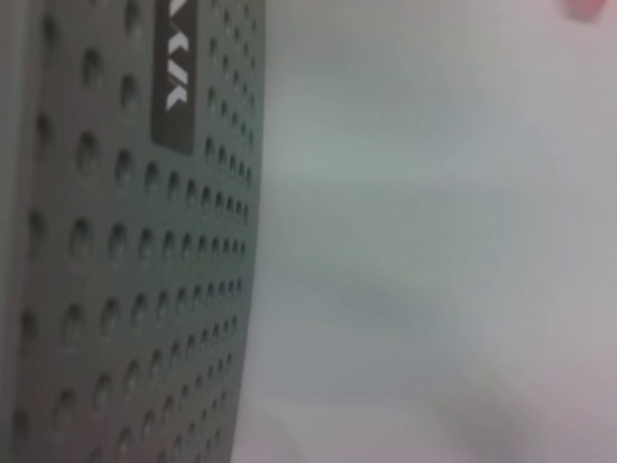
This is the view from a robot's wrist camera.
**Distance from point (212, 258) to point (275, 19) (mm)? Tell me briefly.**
The 3D distance between point (275, 19) and point (212, 258) comes to 103 millimeters.

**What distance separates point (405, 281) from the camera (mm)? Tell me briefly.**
From the lens, point (405, 281) is about 192 millimeters away.

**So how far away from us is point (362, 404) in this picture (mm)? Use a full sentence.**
Relative to the camera, point (362, 404) sits at a depth of 193 millimeters.

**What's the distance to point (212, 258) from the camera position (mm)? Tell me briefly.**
Looking through the camera, point (212, 258) is about 133 millimeters away.

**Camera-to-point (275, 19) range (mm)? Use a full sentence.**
Seen from the camera, point (275, 19) lies at a depth of 200 millimeters.

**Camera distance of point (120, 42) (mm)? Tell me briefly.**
Looking through the camera, point (120, 42) is about 78 millimeters away.

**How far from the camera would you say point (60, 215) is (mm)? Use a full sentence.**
The distance from the camera to point (60, 215) comes out to 66 millimeters.

